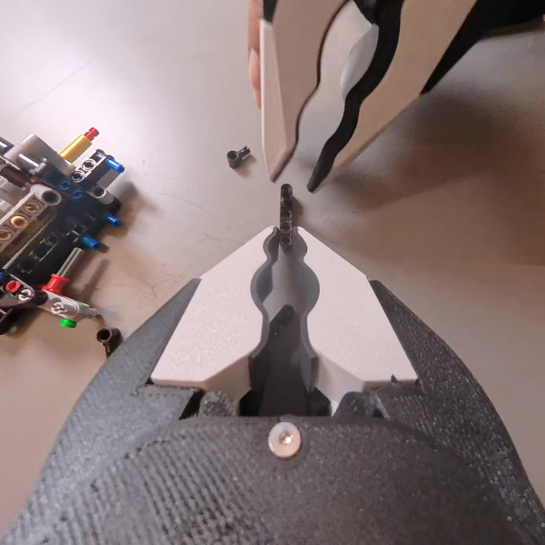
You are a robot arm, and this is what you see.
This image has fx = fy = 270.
Tell me if the spot at 534,40 is farther away than the spot at 470,11. (Y/N)
Y

How far is the spot at 174,165 from where the picture was taken?
16.9 cm

Guess how far the spot at 469,273 is from the lens.
15.7 cm

Please tell me the depth of the spot at 78,387 as seen from the camera.
14.4 cm

Can you measure the spot at 470,11 to the spot at 78,387?
23.0 cm

